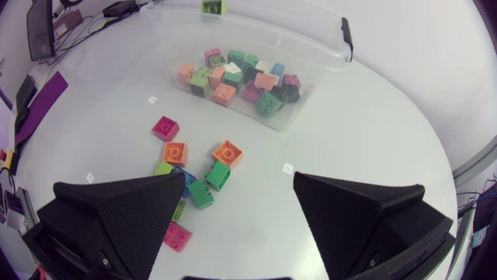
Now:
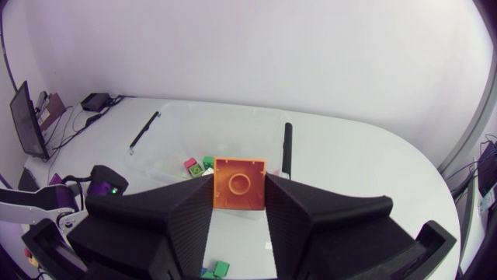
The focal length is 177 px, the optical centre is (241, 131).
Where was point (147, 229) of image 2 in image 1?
on the gripper
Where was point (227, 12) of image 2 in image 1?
out of view
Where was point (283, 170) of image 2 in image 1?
[346, 39]
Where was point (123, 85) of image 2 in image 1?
out of view
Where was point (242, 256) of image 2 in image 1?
[251, 172]
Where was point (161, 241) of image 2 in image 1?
on the gripper
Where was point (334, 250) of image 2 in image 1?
on the gripper
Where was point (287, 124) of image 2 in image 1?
[344, 18]
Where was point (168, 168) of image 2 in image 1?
[186, 49]
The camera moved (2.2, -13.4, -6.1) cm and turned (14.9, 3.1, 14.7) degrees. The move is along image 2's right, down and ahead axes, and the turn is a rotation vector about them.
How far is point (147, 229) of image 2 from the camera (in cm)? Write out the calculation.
Match in image 1: it moves with the camera, so can't triangulate
Depth ≈ 3.5 cm
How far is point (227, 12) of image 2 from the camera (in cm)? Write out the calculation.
Match in image 1: out of view, so can't triangulate
Depth ≈ 44.5 cm
